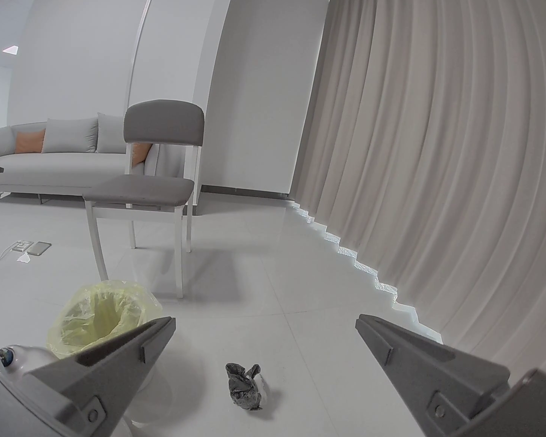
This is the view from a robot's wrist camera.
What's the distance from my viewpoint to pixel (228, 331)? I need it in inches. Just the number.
25.9
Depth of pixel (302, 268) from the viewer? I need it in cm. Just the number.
117.5
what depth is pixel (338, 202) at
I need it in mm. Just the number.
1637
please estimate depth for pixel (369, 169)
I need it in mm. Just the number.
1298
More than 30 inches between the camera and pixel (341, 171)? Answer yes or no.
Yes
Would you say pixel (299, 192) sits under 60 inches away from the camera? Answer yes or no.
No
